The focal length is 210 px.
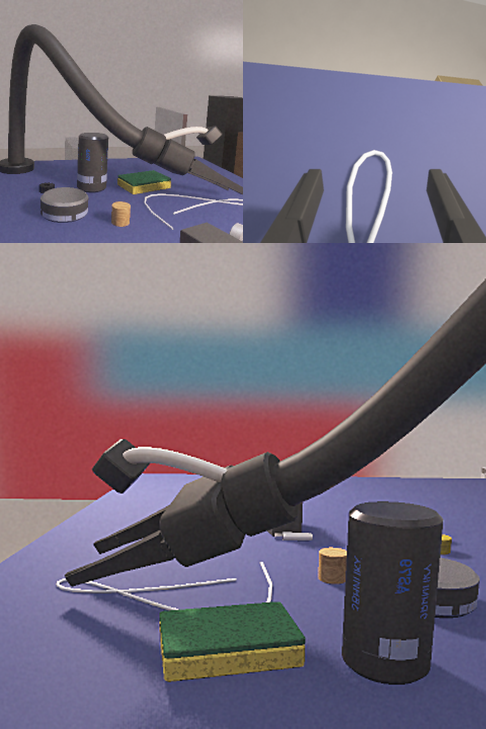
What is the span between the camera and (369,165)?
0.145 metres

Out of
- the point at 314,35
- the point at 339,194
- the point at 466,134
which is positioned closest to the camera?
the point at 339,194

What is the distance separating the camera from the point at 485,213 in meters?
0.138

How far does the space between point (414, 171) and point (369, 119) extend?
0.056 meters

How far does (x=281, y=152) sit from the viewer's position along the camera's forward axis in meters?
0.140

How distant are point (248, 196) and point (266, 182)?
0.037 ft

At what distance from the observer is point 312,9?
238.2 cm

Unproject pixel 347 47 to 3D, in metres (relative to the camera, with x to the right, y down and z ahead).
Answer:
(-0.159, -0.710, 2.002)

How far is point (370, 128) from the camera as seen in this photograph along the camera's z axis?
0.168 meters

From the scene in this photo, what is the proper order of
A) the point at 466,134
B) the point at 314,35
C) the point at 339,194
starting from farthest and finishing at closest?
the point at 314,35 → the point at 466,134 → the point at 339,194

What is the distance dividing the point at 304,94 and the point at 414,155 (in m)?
0.104

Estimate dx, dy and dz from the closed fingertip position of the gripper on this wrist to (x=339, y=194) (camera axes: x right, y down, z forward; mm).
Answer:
(-21, 14, 21)

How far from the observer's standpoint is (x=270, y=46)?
1772mm

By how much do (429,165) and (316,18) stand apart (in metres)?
2.461

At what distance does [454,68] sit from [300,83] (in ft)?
7.572

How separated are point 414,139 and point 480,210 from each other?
6.8 cm

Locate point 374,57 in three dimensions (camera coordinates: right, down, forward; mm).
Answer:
(96, -610, 1981)

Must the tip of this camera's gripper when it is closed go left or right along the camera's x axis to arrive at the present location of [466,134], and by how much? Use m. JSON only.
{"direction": "right", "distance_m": 0.088}

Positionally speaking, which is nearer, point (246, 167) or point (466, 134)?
point (246, 167)

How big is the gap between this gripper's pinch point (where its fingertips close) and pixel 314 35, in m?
2.152

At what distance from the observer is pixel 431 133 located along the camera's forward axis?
17.8cm

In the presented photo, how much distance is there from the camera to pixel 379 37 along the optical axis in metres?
2.279

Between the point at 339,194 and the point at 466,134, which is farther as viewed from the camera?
the point at 466,134

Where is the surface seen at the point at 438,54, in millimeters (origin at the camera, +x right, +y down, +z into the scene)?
(843, -768, 2312)

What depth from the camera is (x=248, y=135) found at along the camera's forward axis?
0.471 ft
